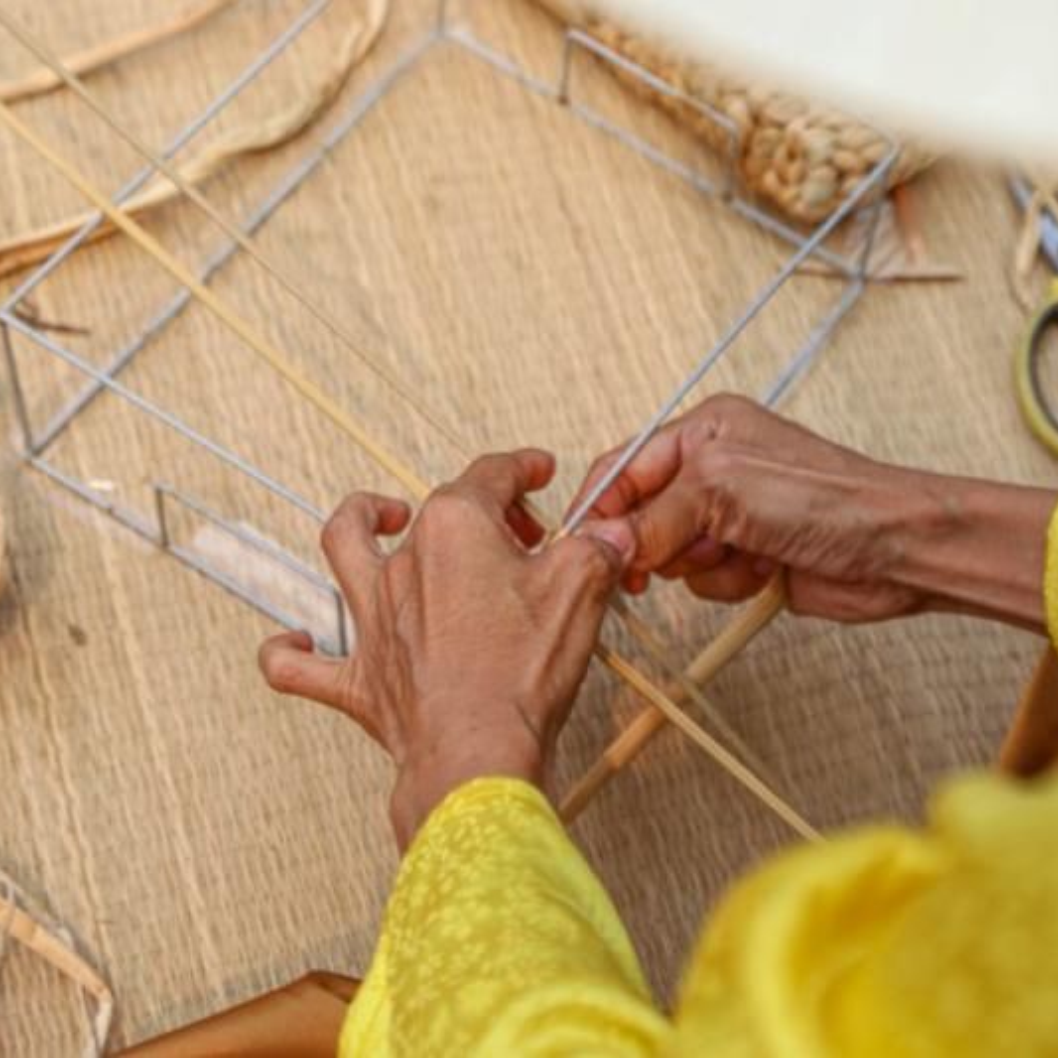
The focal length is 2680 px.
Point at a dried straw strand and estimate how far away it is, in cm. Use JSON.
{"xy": [693, 677], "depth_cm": 110.3}
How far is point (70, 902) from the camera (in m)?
1.098
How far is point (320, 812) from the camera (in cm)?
112.8
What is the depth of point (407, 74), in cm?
133.2
